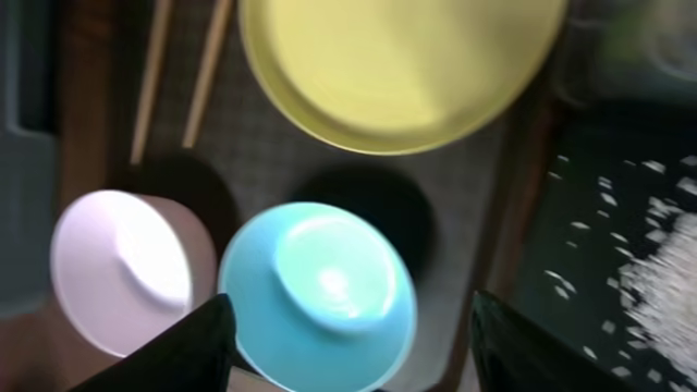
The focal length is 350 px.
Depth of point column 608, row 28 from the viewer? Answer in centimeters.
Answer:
18.5
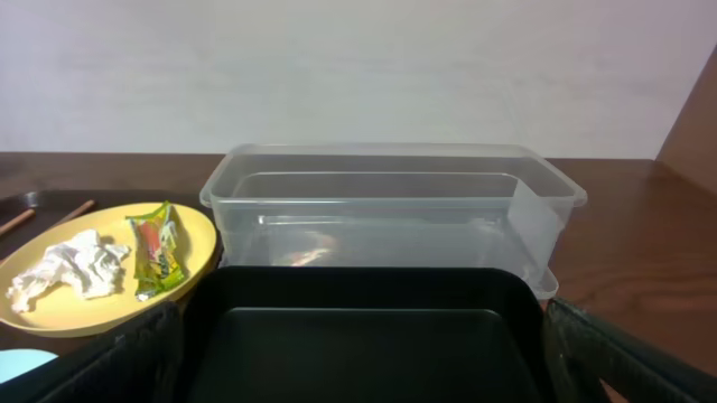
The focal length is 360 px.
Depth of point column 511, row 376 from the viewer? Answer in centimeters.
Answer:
26.3
